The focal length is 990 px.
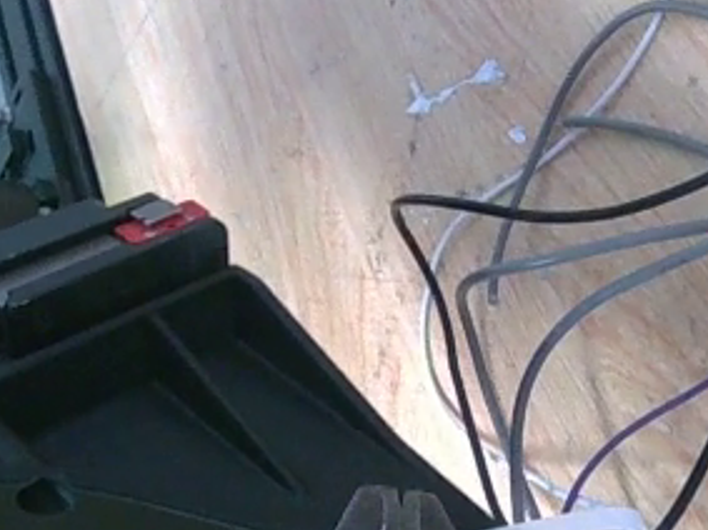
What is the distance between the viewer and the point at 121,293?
193mm

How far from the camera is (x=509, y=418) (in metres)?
0.269

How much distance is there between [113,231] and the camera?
0.201 m

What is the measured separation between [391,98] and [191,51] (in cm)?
14.0

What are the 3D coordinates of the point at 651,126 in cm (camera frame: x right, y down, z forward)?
(7.4, -3.4, 24.4)

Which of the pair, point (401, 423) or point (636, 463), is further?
point (401, 423)

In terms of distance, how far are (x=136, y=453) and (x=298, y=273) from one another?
0.179 meters

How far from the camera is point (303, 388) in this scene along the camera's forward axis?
200 mm

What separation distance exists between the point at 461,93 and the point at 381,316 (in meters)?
0.073

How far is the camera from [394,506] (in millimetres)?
132

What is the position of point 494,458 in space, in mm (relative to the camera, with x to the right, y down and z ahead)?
(39, 54, 270)

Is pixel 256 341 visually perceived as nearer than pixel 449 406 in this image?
Yes

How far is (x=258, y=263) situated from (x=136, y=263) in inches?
7.18

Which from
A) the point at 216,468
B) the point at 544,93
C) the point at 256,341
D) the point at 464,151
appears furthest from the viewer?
the point at 464,151

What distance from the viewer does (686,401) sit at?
226 mm

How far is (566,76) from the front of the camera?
27.0 centimetres

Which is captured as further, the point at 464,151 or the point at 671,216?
the point at 464,151

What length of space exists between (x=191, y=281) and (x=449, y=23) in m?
0.144

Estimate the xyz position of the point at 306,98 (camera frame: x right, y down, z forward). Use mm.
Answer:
(-16, -58, 364)

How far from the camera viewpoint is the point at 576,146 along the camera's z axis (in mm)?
263

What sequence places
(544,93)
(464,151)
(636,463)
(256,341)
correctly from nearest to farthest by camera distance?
1. (256,341)
2. (636,463)
3. (544,93)
4. (464,151)

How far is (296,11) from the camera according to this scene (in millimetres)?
377

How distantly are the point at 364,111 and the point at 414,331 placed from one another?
0.080 meters
